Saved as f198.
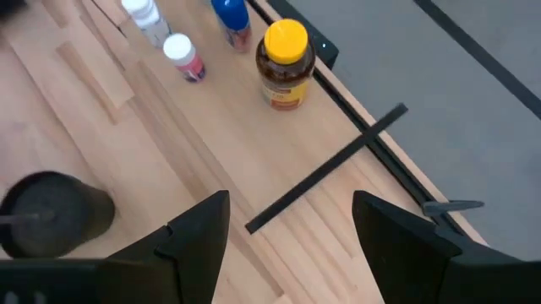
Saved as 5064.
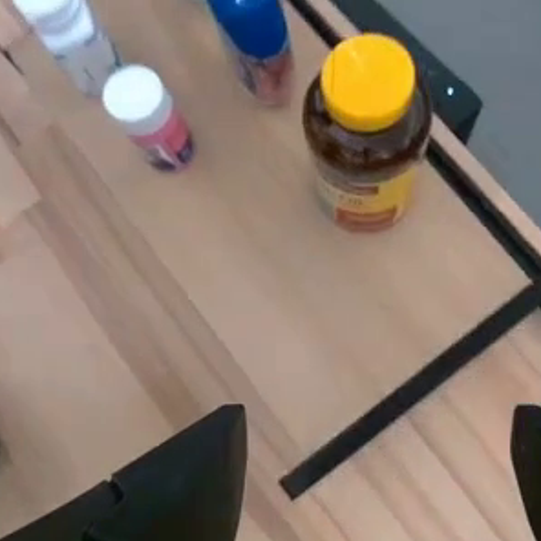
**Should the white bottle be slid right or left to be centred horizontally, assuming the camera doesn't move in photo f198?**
Right

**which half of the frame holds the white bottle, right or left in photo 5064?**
Left

